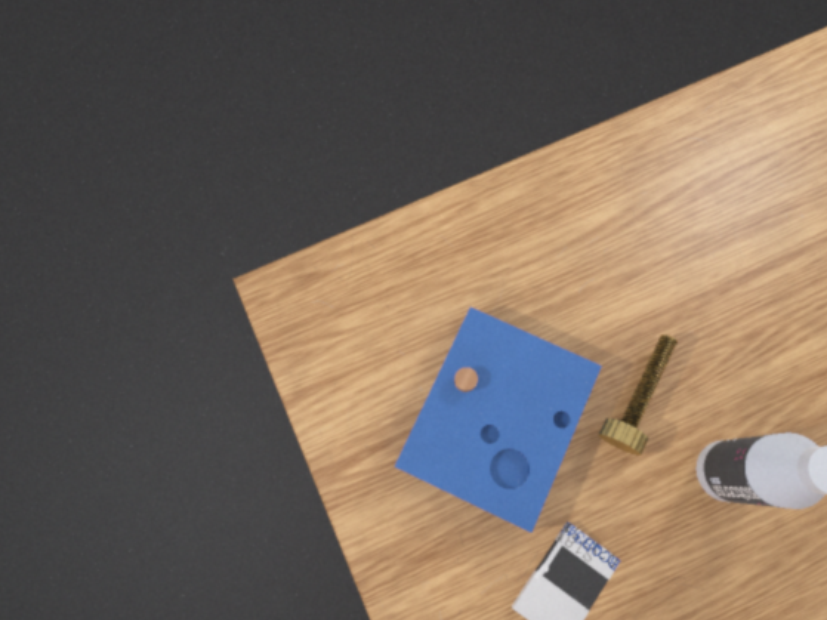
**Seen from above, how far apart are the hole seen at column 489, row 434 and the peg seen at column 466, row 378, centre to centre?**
5 cm

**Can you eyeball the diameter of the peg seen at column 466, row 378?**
2 cm

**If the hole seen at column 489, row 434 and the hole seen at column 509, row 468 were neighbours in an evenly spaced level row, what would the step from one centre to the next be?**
3 cm

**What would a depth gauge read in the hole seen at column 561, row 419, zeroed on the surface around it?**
1 cm

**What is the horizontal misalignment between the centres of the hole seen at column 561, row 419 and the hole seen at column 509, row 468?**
6 cm

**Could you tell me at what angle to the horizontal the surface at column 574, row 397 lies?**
0 degrees

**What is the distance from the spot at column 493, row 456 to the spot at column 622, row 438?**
11 cm

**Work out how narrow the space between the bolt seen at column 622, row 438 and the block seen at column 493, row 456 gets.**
2 cm

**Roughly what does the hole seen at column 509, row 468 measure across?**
3 cm

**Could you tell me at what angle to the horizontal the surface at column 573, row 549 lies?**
10 degrees

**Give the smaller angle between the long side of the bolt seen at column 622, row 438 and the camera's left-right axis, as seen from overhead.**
61 degrees

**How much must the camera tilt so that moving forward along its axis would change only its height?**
15 degrees

